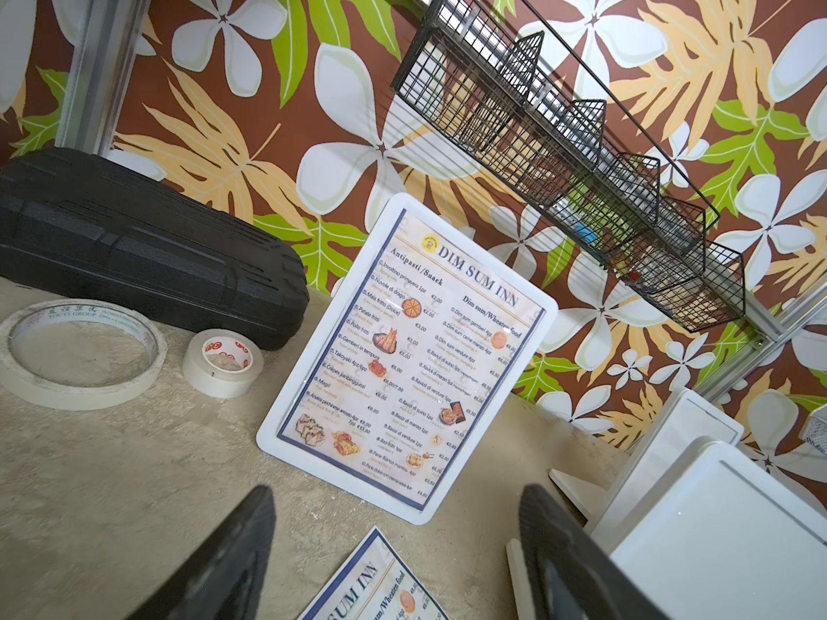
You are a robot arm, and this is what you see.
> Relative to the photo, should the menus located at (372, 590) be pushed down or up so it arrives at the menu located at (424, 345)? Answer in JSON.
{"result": "up"}
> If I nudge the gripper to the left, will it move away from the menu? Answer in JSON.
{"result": true}
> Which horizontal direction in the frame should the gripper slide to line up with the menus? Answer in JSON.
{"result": "left"}
